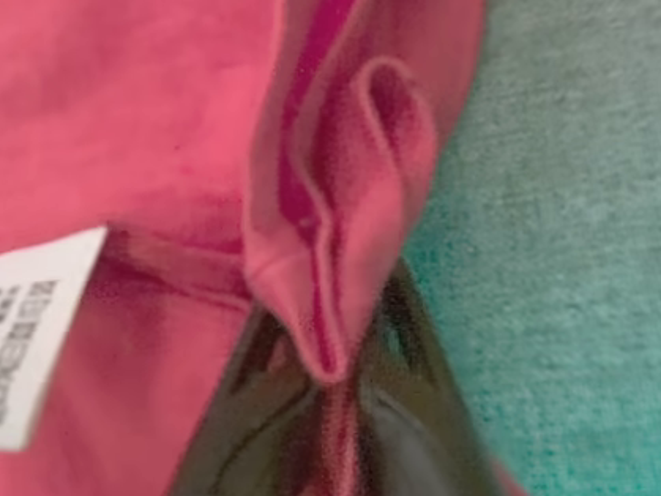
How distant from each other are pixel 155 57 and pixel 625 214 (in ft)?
0.212

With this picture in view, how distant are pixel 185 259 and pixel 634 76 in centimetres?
6.1

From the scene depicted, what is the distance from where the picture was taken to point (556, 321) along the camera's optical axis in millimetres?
93

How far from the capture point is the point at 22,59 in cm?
10.7

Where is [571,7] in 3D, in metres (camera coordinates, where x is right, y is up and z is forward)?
(0.032, 0.032, 0.100)

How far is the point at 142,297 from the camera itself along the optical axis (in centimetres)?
10.4

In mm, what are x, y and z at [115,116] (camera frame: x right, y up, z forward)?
(-29, 18, 105)

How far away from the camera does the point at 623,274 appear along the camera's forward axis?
9.2 centimetres

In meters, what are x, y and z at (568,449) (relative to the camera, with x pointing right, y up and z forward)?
(0.026, -0.022, 0.091)

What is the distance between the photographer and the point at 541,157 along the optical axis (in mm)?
97

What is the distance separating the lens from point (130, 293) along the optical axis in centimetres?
10.5

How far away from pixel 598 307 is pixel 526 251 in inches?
0.40

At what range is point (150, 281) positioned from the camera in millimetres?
104

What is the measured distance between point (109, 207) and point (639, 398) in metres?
0.067

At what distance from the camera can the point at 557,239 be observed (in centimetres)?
9.5

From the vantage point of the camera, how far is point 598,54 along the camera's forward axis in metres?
0.098
